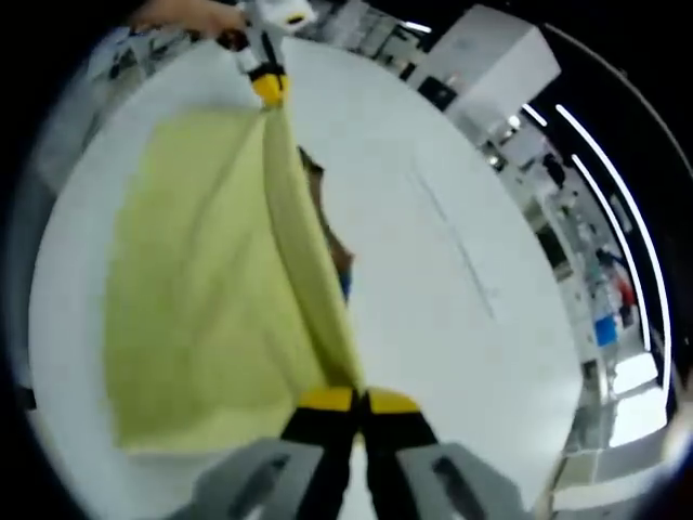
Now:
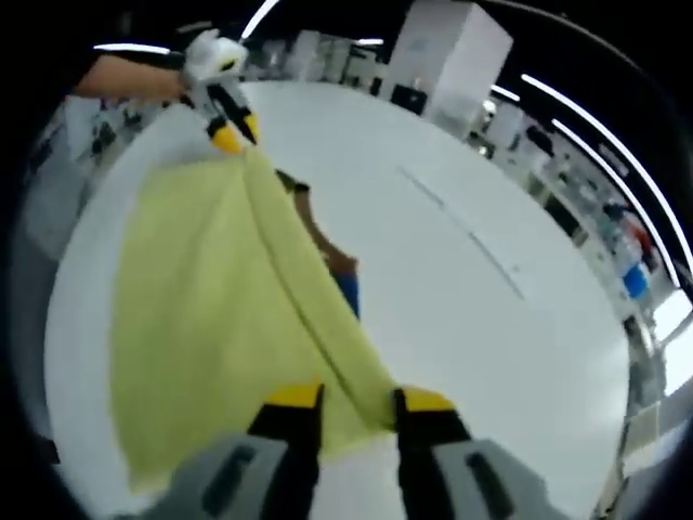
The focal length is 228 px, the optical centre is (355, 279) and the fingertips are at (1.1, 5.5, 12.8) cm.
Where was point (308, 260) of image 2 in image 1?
[313, 243]
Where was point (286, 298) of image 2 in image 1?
[286, 280]
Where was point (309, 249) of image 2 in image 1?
[316, 233]
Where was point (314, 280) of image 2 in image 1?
[317, 266]
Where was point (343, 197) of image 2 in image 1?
[354, 187]
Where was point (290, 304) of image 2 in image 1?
[289, 288]
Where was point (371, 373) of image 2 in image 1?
[353, 370]
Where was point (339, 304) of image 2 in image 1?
[336, 297]
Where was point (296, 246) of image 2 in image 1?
[303, 225]
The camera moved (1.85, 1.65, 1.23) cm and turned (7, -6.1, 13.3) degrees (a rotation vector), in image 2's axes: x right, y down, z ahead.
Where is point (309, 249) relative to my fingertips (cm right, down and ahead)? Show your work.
Same point in image 1: (316, 233)
Lens distortion: small
Corrected for the turn = (316, 233) rotated by (-7, 6.1, -13.3) degrees = (335, 269)
Parallax in x = 335 - 309 = 26 px
Pixels from centre = 335 - 355 = -20 px
Depth = (focal length * move right - pixels from centre * move ahead) / parallax = (228 * 1.85 - (-20) * 1.23) / 26 = (421.8 - (-24.6)) / 26 = 446.4 / 26 = 17.2 cm
Right of the camera = (x - centre x) * depth / focal length = (309 - 355) * 17.2 / 228 = -3.5 cm
Down from the camera = (y - centre y) * depth / focal length = (249 - 279) * 17.2 / 228 = -2.3 cm
From the fingertips = (right, down, depth) - fingertips = (-3.5, -2.3, 17.2) - (1.1, 5.5, 12.8) = (-4.6, -7.8, 4.4) cm
Between the fingers? no
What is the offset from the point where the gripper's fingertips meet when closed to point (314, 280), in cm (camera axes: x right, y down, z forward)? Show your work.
Same point in image 1: (317, 266)
Lens distortion: small
Corrected for the turn = (317, 266) rotated by (-7, 6.1, -13.3) degrees = (343, 300)
Parallax in x = 343 - 314 = 29 px
Pixels from centre = 343 - 355 = -12 px
Depth = (focal length * move right - pixels from centre * move ahead) / parallax = (228 * 1.85 - (-12) * 1.23) / 29 = (421.8 - (-14.76)) / 29 = 436.56 / 29 = 15.1 cm
Right of the camera = (x - centre x) * depth / focal length = (314 - 355) * 15.1 / 228 = -2.7 cm
Down from the camera = (y - centre y) * depth / focal length = (280 - 279) * 15.1 / 228 = 0.1 cm
From the fingertips = (right, down, depth) - fingertips = (-2.7, 0.1, 15.1) - (1.1, 5.5, 12.8) = (-3.8, -5.4, 2.3) cm
Between the fingers? no
